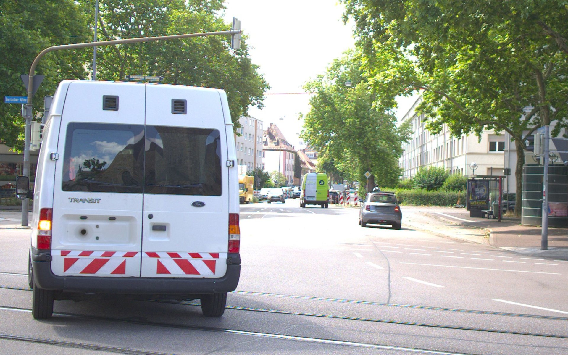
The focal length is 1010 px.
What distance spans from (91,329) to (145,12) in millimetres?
63936

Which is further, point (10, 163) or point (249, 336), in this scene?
point (10, 163)

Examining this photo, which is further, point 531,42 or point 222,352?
point 531,42

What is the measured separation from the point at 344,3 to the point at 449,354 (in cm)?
3636

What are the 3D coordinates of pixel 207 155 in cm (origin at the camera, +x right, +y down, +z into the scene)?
(-71, -17, 965)

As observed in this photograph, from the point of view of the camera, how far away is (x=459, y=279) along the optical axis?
15804 mm

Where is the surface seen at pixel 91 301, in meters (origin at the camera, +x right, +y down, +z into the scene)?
(-1.86, 1.23, 9.86)

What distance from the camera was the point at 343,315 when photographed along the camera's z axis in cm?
1106

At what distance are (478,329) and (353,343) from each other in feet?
5.38

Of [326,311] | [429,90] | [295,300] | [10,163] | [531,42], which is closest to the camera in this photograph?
[326,311]

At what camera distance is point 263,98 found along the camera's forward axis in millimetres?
73275

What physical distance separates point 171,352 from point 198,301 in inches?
49.6

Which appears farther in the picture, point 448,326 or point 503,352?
point 448,326

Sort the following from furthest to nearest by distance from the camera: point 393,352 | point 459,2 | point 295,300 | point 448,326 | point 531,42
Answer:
point 531,42 > point 459,2 > point 295,300 > point 448,326 > point 393,352

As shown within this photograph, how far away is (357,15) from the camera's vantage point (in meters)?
43.9

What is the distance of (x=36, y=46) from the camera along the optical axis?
152 ft

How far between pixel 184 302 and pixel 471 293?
5496 mm

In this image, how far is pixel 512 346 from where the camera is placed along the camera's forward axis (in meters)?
9.09

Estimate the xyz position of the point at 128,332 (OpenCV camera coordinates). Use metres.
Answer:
(-1.41, 1.44, 9.30)

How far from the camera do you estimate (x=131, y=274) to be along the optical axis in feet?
29.8

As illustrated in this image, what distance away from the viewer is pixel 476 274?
1722 centimetres

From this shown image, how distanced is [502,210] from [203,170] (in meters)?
47.7

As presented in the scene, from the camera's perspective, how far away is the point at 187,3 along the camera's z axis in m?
70.2
